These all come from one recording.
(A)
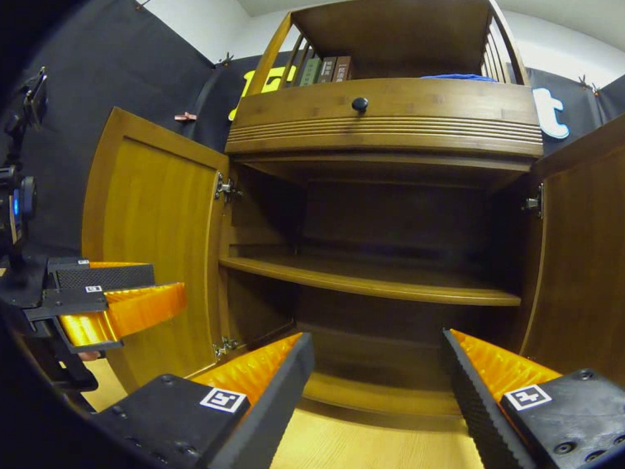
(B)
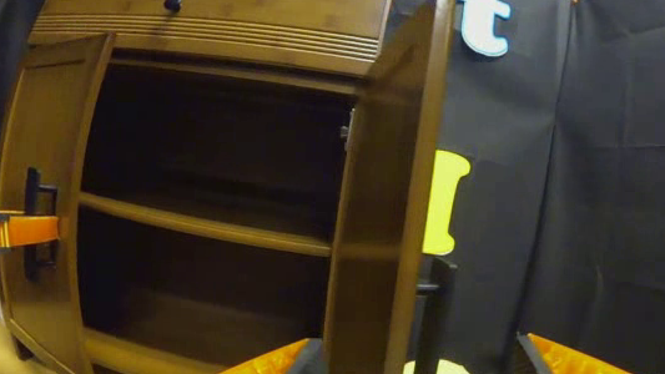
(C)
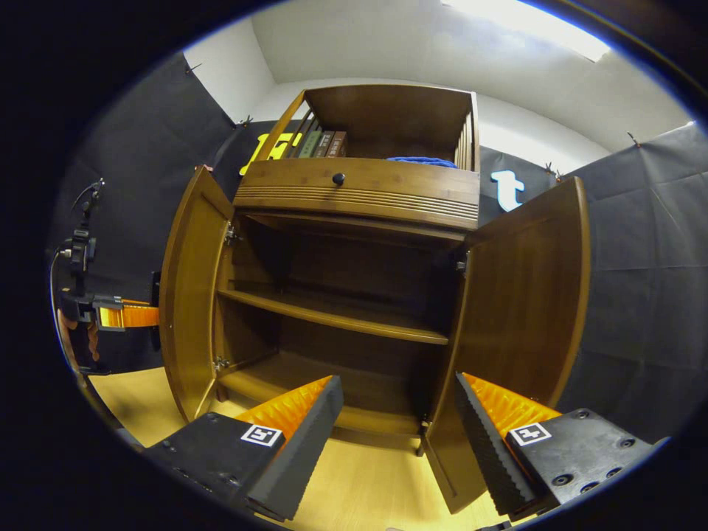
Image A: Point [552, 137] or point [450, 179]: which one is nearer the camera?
Point [450, 179]
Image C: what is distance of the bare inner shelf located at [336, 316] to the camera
48.1 cm
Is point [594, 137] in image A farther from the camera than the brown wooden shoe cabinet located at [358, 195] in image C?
No
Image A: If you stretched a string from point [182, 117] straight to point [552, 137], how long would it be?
157.2 cm
